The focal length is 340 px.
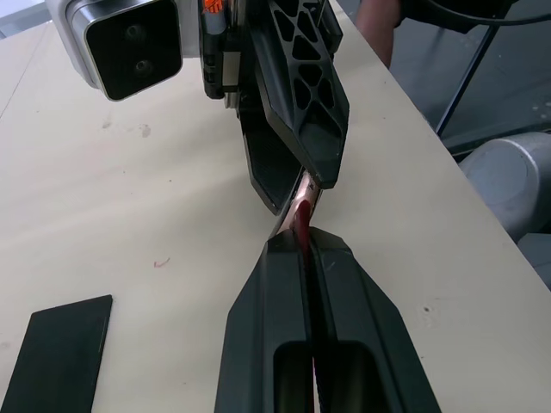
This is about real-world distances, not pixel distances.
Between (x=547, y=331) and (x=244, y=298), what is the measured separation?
15.1 cm

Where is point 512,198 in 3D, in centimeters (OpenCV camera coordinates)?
(22.9, -0.7, 31.9)

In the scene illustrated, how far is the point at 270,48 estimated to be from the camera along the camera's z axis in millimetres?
116

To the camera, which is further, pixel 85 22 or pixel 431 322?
pixel 431 322

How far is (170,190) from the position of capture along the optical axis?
261mm

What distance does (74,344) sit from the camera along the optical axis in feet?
0.654

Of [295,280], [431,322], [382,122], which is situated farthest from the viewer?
[382,122]

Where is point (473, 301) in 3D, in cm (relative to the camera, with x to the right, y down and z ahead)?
(9.5, 4.6, 15.9)

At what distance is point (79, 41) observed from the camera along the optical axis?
0.415 ft

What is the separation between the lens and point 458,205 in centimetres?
19.2

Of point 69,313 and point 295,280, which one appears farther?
point 69,313

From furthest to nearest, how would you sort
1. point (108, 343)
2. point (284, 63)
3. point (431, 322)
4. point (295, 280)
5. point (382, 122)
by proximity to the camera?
point (382, 122) > point (108, 343) > point (431, 322) > point (284, 63) > point (295, 280)

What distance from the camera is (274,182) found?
0.162 meters

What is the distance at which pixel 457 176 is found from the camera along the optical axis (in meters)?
0.204

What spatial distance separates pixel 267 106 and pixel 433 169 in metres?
0.141

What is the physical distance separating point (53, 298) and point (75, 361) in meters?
0.059

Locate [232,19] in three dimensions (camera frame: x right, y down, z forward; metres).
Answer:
(-0.016, -0.074, 0.133)

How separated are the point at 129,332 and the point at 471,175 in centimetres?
35.4

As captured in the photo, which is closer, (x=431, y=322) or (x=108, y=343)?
(x=431, y=322)

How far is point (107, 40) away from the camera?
12.8 cm

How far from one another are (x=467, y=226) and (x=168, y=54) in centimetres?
17.4

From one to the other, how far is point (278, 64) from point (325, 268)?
74 mm

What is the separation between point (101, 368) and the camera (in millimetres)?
190
